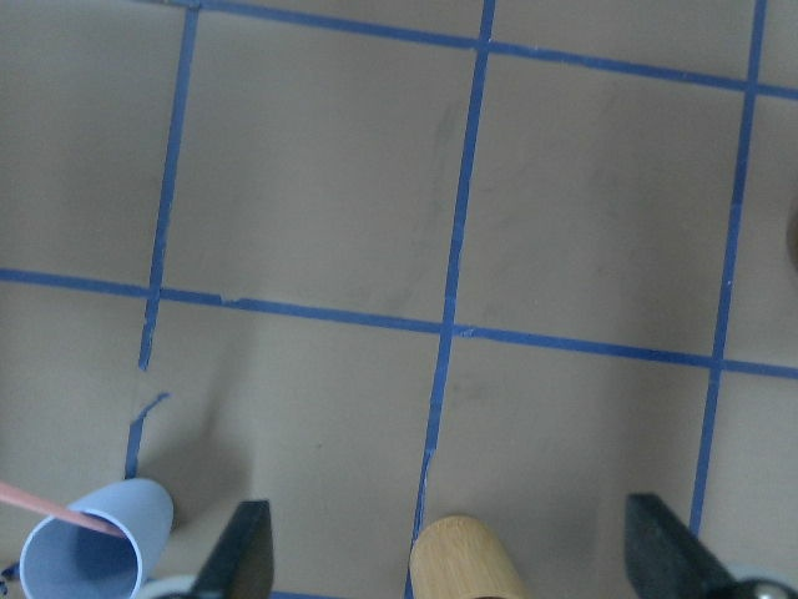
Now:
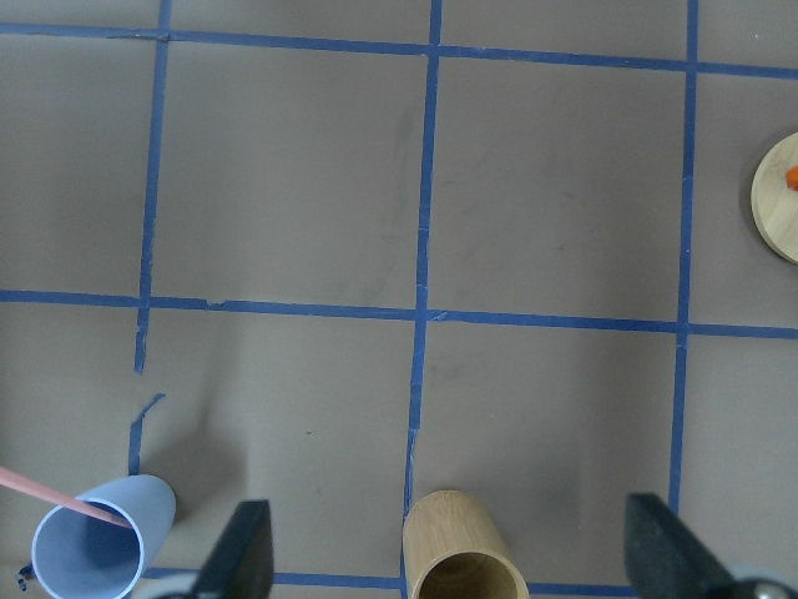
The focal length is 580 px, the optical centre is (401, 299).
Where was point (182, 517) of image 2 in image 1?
[180, 526]
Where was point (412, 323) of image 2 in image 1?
[437, 337]
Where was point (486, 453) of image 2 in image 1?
[504, 479]
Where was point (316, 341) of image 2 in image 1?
[334, 349]
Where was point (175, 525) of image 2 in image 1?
[172, 535]
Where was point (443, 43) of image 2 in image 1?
[494, 38]
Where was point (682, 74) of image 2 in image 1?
[741, 94]
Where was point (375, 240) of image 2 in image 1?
[405, 246]
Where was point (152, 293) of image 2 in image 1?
[163, 285]
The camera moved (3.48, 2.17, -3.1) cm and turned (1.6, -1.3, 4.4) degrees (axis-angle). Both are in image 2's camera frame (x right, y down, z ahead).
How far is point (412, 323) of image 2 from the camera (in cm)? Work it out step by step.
Same point in image 1: (437, 337)
Lens distortion: small
Without the rotation = (437, 337) rotated by (-1.6, 1.3, -4.4) degrees = (454, 350)
Disparity in x = 454 - 412 = 42 px
Pixels from centre = 454 - 401 = 53 px
Depth = (focal length · move right - pixels from centre · move ahead) / disparity = (580 · 3.48 - 53 · (-3.1)) / 42 = (2018.4 - (-164.3)) / 42 = 2182.7 / 42 = 52.0 cm
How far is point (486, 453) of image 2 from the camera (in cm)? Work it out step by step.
Same point in image 1: (504, 479)
Lens distortion: small
Without the rotation = (504, 479) rotated by (-1.6, 1.3, -4.4) degrees = (533, 489)
Disparity in x = 533 - 486 = 47 px
Pixels from centre = 533 - 401 = 132 px
Depth = (focal length · move right - pixels from centre · move ahead) / disparity = (580 · 3.48 - 132 · (-3.1)) / 47 = (2018.4 - (-409.2)) / 47 = 2427.6 / 47 = 51.7 cm
